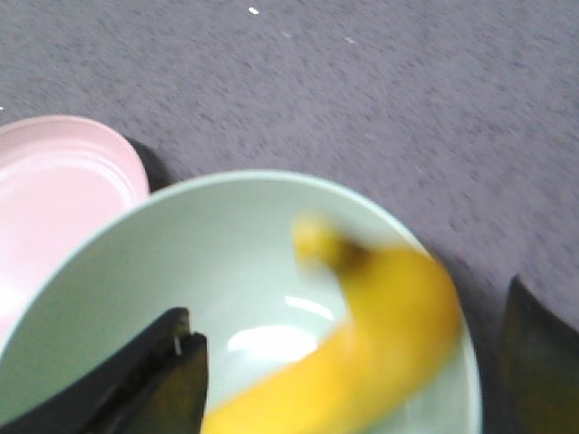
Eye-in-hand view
<question>L/R offset to the green bowl @ (x=206, y=247) from the tips (inches)? Roughly is fine. Return JSON. Positive means right.</question>
<answer>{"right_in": -3}</answer>
<question>How far from the tips of my gripper is the banana @ (x=396, y=339) (inches)? Roughly is fine. Return JSON.</question>
<answer>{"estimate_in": 3}</answer>
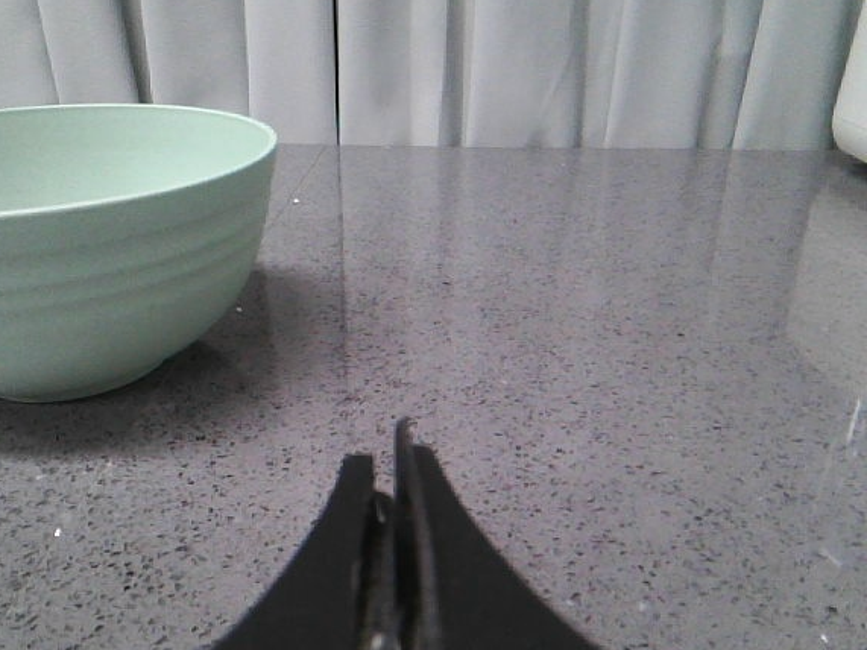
<question>L/R offset to the bowl @ (x=75, y=239) from the tips (inches)? Roughly is fine. Return JSON. Count right as positive.</question>
<answer>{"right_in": -4}</answer>
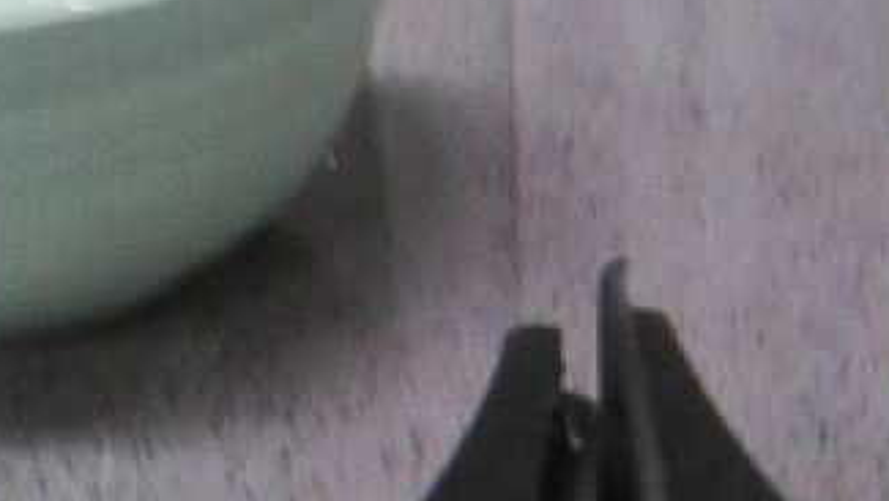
<question>L/R offset to the bowl @ (x=36, y=39) from the tips (inches)? Roughly is fine. Return JSON. Use signs: + is right.</question>
<answer>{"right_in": -4}</answer>
